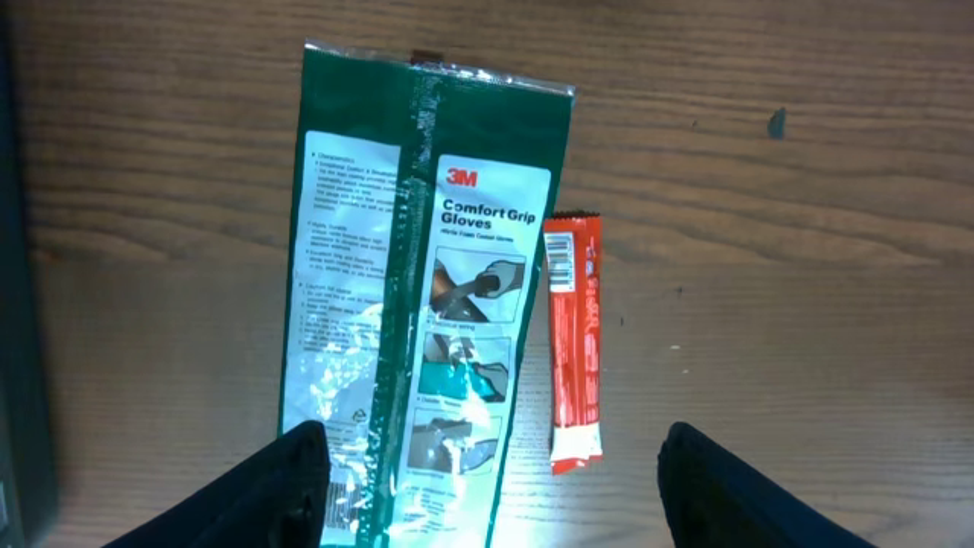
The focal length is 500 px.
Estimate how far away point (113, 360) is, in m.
0.279
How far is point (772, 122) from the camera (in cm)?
27.2
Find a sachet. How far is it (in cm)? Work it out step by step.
Location: (574, 335)
Endpoints: (572, 212), (572, 469)
Size in pixels = 469 - 212 = 257 px
True size: about 15.8 cm
Distance = focal length * true size / size in pixels = 500 * 15.8 / 257 = 30.7 cm
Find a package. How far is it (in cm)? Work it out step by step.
Location: (411, 289)
Endpoints: (289, 290), (528, 328)
Size in pixels = sqrt((528 - 289)^2 + (328 - 290)^2) = 242 px
True size: about 13.4 cm
Distance = focal length * true size / size in pixels = 500 * 13.4 / 242 = 27.7 cm
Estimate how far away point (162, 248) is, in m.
0.267
